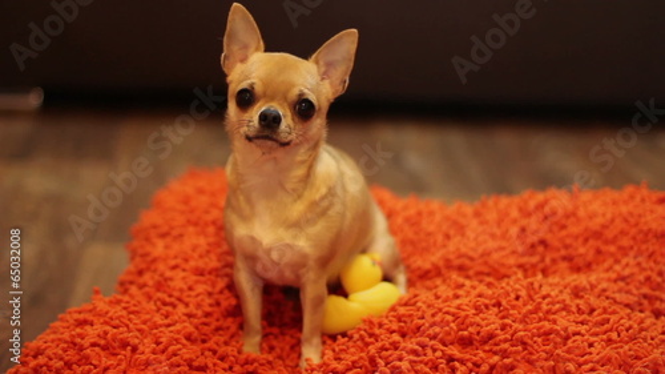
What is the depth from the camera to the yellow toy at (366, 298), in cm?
98.9
